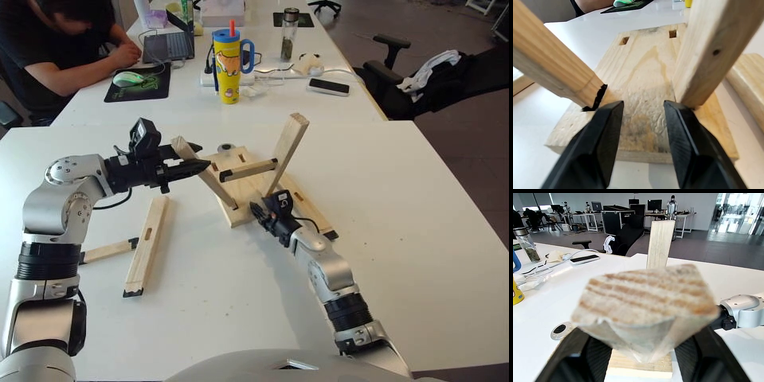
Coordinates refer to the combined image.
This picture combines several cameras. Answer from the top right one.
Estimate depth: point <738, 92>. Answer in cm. 12.8 centimetres
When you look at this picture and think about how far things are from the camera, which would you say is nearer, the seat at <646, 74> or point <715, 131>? point <715, 131>
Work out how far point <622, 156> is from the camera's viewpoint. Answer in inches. 3.8 inches
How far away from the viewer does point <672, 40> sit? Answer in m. 0.184 metres
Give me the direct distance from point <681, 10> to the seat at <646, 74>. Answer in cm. 36.6 centimetres
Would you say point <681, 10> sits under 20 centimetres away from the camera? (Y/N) N
